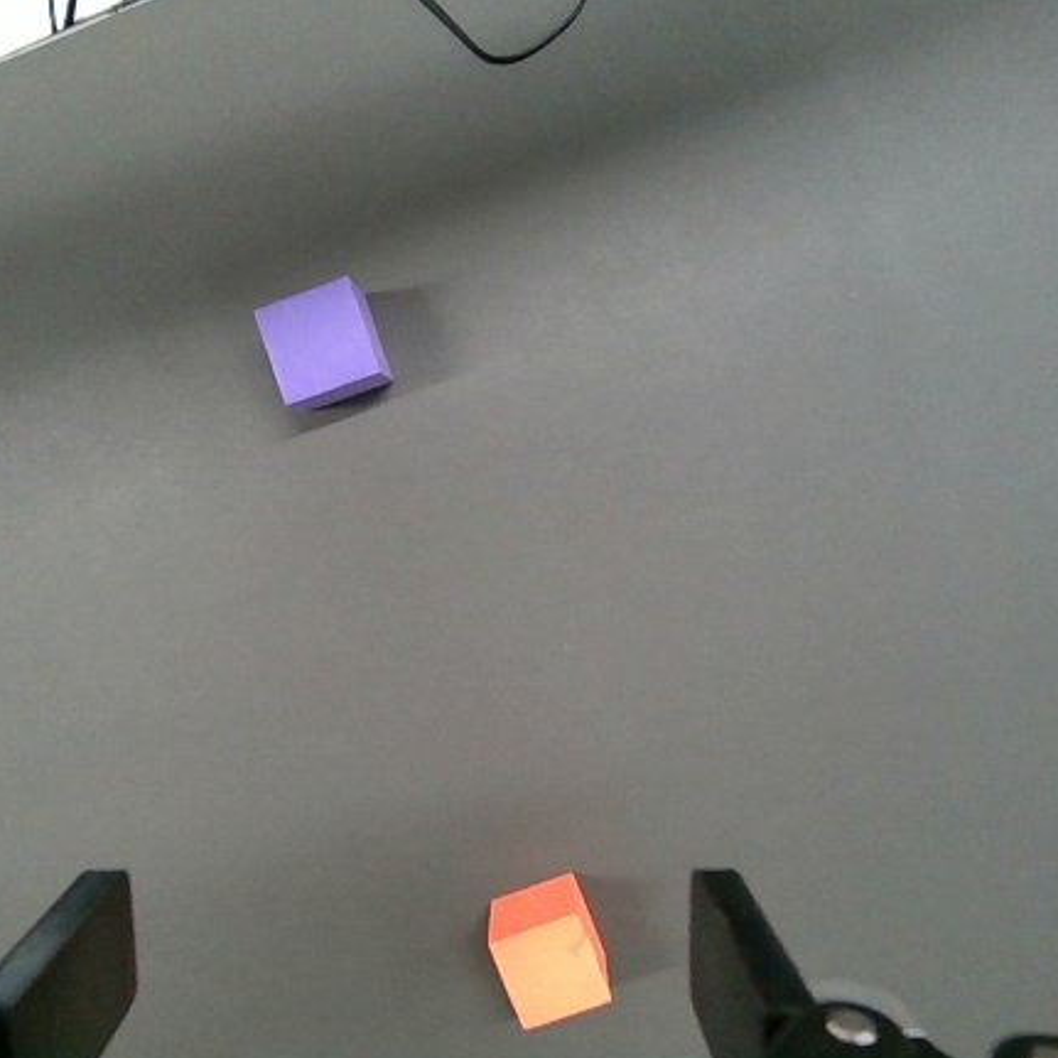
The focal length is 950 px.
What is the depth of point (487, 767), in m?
0.648
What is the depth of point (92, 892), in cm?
14.1
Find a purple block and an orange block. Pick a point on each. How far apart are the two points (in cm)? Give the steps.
Purple block: at (320, 342), depth ≈ 56.9 cm
Orange block: at (553, 948), depth ≈ 59.7 cm
Difference in the image plane ≈ 40.1 cm
Depth difference = 59.7 - 56.9 = 2.8 cm
Straight-line distance = √(difference in the image plane² + depth difference²) = √(40.1² + 2.8²) = 40.2 cm
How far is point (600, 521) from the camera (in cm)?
62.4
